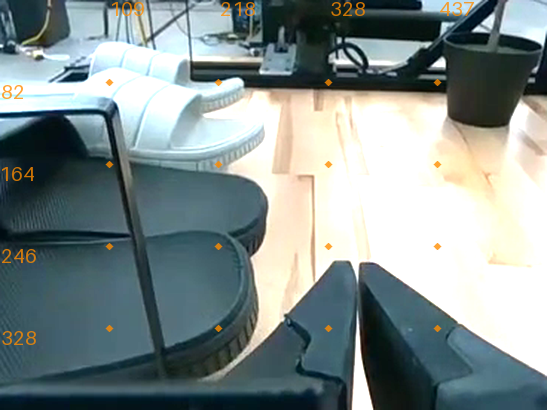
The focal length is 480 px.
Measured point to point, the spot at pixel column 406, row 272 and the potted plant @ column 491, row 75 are 32.4 cm apart.
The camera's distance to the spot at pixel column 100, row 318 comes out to 22.9 cm.
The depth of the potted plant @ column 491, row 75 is 51.4 cm.
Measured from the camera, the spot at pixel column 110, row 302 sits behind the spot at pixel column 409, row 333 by 16.9 cm.
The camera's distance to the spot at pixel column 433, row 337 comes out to 6.7 cm.
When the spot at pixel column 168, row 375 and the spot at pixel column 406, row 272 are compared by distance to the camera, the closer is the spot at pixel column 168, row 375.
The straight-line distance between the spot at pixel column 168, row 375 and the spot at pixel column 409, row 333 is 17.2 cm.
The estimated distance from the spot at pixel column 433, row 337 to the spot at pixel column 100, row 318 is 19.4 cm.
